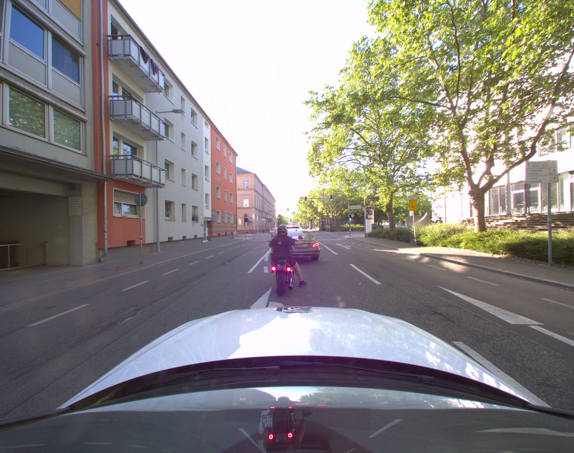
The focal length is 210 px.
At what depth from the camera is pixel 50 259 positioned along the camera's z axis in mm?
9069

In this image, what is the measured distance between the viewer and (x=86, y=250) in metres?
9.01

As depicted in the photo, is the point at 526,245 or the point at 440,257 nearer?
the point at 526,245

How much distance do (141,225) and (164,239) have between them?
224cm

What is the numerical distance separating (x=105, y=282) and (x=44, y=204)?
590 centimetres

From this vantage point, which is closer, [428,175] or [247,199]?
[428,175]

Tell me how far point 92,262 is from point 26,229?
3.02 m

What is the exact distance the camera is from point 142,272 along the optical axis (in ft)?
26.5

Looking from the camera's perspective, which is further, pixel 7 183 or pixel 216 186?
pixel 216 186

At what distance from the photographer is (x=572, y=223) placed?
12.3 metres

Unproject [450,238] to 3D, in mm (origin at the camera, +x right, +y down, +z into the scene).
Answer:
(9011, 741, 12126)

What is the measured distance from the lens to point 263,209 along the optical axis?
200 ft

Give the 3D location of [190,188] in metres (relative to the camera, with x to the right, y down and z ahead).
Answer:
(-8.31, -3.01, 17.79)

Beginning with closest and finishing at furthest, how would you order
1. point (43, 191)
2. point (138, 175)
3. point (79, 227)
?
point (43, 191)
point (79, 227)
point (138, 175)

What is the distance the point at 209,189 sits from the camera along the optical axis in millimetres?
21778

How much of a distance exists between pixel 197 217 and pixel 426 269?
17500 mm

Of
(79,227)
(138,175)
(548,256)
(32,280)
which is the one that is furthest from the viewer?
(138,175)

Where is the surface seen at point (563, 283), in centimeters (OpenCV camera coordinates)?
(685, 145, 540)

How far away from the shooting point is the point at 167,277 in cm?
695

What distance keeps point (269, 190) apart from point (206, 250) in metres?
57.5

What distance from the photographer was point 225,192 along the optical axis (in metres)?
27.2

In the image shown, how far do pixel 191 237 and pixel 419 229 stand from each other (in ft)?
58.3

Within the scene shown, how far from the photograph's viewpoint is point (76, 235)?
8879 millimetres
